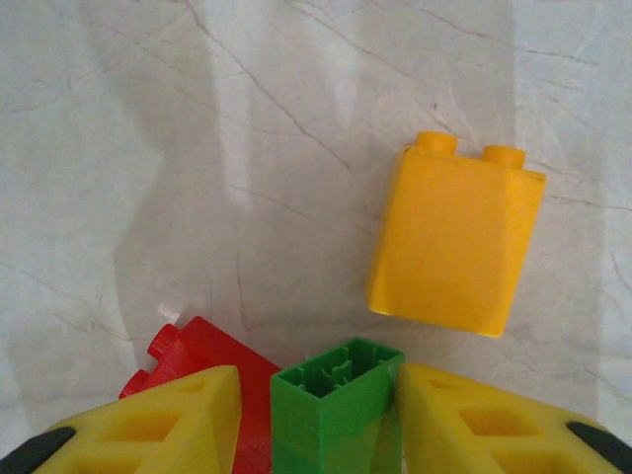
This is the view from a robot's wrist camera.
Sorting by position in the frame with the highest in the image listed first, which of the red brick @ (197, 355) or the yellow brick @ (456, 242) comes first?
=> the yellow brick
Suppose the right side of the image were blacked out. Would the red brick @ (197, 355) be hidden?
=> no
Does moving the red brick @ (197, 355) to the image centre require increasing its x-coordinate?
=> yes
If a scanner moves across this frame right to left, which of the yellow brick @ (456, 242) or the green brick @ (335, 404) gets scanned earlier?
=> the yellow brick
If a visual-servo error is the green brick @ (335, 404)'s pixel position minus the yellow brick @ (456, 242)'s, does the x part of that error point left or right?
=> left
